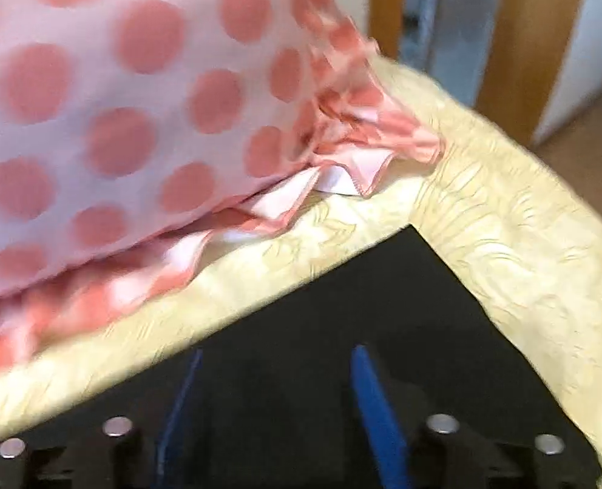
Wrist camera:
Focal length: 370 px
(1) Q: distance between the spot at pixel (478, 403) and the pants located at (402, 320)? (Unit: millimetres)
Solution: 55 millimetres
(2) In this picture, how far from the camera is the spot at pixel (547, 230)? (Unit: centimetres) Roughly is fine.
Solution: 21 centimetres
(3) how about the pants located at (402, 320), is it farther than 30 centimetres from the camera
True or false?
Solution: False
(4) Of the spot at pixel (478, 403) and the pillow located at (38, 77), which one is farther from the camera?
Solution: The spot at pixel (478, 403)
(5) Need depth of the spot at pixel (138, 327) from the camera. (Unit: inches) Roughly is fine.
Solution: 7 inches
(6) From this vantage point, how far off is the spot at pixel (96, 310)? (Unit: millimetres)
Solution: 173 millimetres
